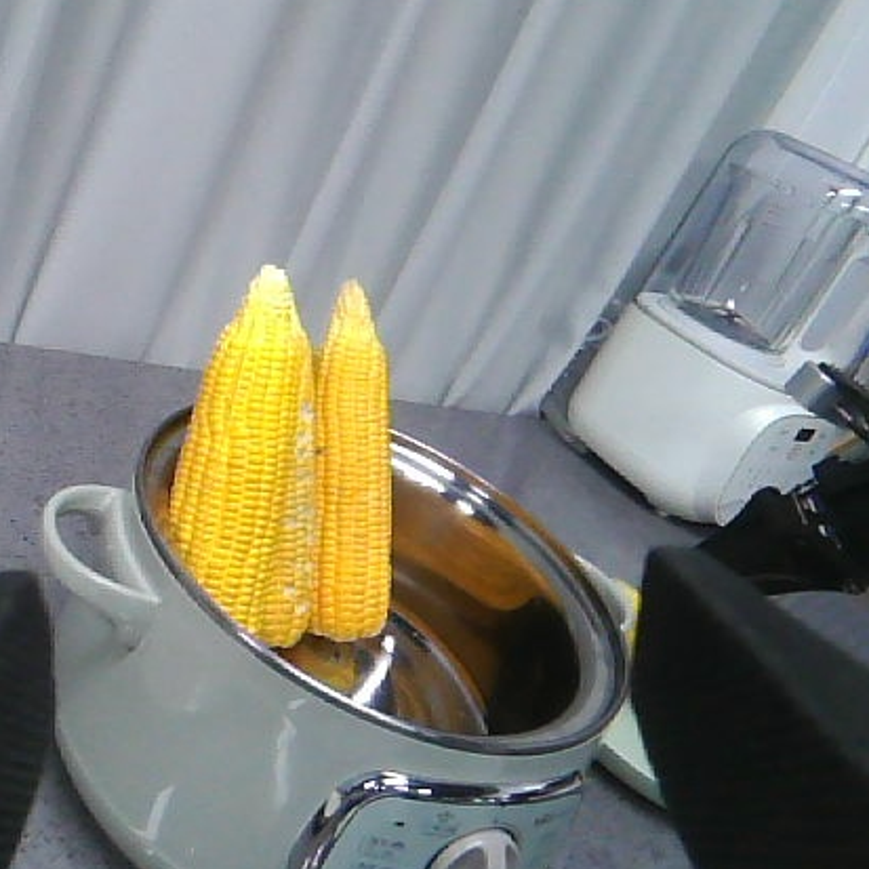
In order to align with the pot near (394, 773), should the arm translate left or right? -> Right, judging by the image.
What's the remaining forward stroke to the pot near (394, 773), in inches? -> 7.4 in in the pointing direction.
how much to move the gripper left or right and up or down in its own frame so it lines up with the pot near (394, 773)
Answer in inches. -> Move 0.9 in right and 7.8 in down.
